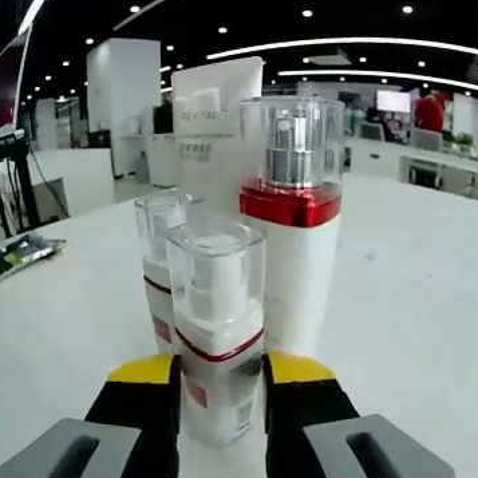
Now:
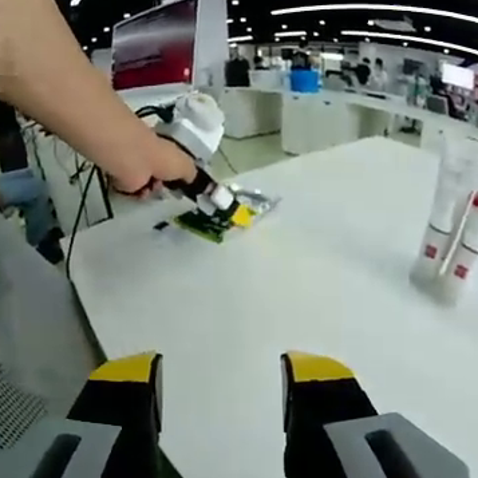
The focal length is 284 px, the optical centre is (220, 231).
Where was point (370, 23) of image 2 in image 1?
[305, 61]
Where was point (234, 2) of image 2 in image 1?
[169, 47]
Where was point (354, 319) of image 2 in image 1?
[16, 424]
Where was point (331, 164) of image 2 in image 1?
hidden
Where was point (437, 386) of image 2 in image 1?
out of view
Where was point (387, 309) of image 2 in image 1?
hidden
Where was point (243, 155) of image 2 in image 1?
hidden
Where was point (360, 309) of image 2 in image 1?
[33, 413]
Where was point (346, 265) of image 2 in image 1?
[67, 339]
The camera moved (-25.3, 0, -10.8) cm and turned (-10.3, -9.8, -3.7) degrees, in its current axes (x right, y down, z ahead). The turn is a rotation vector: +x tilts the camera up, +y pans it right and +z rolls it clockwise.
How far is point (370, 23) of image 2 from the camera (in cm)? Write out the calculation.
Same point in image 1: (305, 61)
Lens distortion: too large to triangulate
Estimated depth ≈ 389.5 cm
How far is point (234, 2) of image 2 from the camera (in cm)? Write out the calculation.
Same point in image 1: (169, 47)
Lens distortion: too large to triangulate
Estimated depth ≈ 388.2 cm
